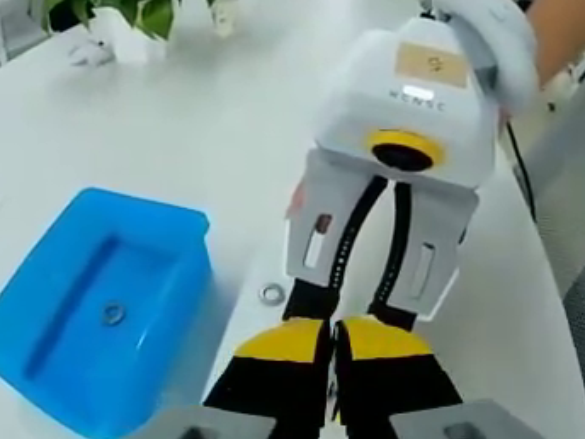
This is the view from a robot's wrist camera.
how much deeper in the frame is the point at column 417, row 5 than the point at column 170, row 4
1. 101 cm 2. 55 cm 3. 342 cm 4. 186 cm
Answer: 2
